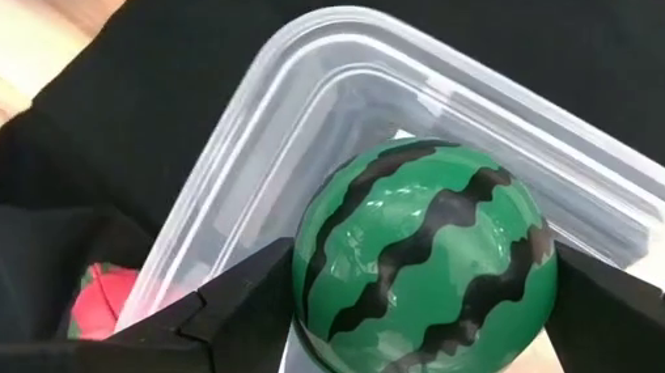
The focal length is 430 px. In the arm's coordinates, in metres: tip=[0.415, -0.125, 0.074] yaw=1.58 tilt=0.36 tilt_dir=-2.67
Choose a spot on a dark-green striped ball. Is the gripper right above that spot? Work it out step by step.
Dark-green striped ball: at (423, 287)
Spot straight below the gripper: (423, 255)
Gap right in the picture ≈ 0.003 m
Gap up in the picture ≈ 0.000 m
Picture right, in the arm's axes = (cos(yaw), sin(yaw)) = (cos(1.58), sin(1.58)) = (-0.009, 1.000)
Picture up, in the arm's axes = (-sin(yaw), cos(yaw)) = (-1.000, -0.009)
Move = gap right * picture right + gap up * picture up = 0.003 * (-0.009, 1.000) + 0.000 * (-1.000, -0.009) = (0.000, 0.003) m
New position = tip + move = (0.415, -0.125) + (0.000, 0.003) = (0.415, -0.122) m
Length of the move = sqrt(0.000^2 + 0.003^2) = 0.003 m
Lined up (within 0.02 m)? 0.003 < 0.02, so yes
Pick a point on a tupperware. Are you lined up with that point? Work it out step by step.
Tupperware: at (250, 88)
Spot straight below the gripper: (423, 255)
Gap right in the picture ≈ -0.041 m
Gap up in the picture ≈ 0.041 m
Picture right, in the arm's axes = (cos(yaw), sin(yaw)) = (cos(1.58), sin(1.58)) = (-0.009, 1.000)
Picture up, in the arm's axes = (-sin(yaw), cos(yaw)) = (-1.000, -0.009)
Move = gap right * picture right + gap up * picture up = -0.041 * (-0.009, 1.000) + 0.041 * (-1.000, -0.009) = (-0.041, -0.041) m
New position = tip + move = (0.415, -0.125) + (-0.041, -0.041) = (0.374, -0.166) m
Length of the move = sqrt((-0.041)^2 + (-0.041)^2) = 0.058 m
Lined up (within 0.02 m)? 0.058 >= 0.02, so no
